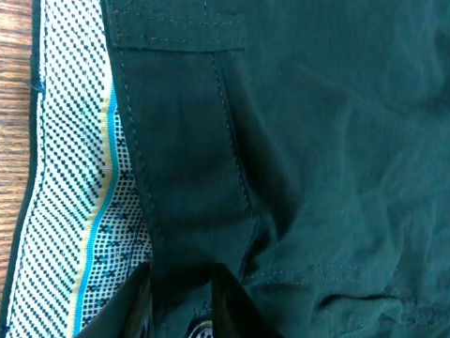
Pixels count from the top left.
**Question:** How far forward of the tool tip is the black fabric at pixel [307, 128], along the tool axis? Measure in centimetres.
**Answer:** 5.3

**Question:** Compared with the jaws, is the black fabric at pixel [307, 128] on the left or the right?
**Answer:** right

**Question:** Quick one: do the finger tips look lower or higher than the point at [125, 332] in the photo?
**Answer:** higher

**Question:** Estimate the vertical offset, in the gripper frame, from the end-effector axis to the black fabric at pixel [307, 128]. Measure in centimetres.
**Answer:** 3.1 up

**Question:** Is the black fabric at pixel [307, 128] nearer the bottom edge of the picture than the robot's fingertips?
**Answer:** no

